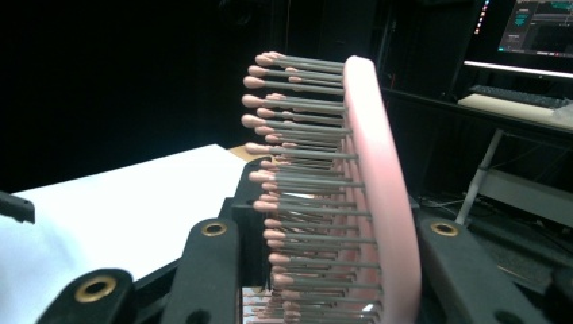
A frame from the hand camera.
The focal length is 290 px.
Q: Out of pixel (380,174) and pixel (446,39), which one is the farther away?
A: pixel (446,39)
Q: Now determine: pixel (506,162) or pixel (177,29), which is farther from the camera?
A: pixel (506,162)
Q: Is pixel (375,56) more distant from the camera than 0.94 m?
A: Yes
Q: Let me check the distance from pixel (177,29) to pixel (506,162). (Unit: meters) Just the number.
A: 1.61
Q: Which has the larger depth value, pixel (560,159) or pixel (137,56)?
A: pixel (560,159)
